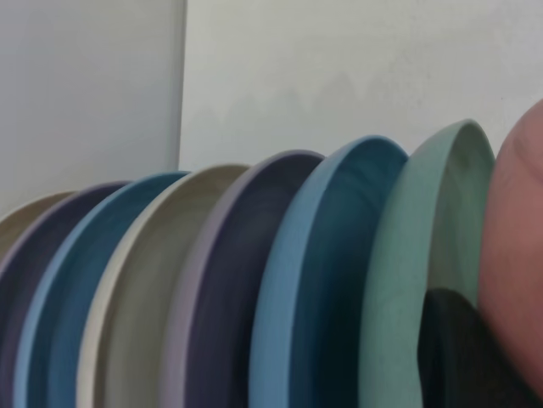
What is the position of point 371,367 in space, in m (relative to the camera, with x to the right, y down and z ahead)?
(0.027, 0.045, 0.150)

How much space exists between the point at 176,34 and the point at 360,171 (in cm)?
28.9

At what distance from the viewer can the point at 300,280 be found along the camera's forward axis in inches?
6.54

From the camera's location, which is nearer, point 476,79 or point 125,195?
point 125,195

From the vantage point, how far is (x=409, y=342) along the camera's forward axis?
142 mm

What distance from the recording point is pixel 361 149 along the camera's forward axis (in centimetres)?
22.2

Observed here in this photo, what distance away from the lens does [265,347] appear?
0.164 meters

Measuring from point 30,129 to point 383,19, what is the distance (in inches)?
9.94

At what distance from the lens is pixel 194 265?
18.8 cm

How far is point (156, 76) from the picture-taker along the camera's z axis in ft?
1.446

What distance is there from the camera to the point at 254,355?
16.7 centimetres

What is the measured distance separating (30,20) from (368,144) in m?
0.250

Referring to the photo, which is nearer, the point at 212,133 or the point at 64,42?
the point at 64,42

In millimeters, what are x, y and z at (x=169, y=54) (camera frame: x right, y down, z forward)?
(-93, -134, 450)

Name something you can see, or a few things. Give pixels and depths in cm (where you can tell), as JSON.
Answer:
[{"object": "pink plate", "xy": [517, 254]}, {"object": "green plate", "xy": [424, 254], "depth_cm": 15.1}]

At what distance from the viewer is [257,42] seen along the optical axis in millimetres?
419

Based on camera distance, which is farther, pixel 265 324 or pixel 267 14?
pixel 267 14

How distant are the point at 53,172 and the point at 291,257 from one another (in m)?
0.252
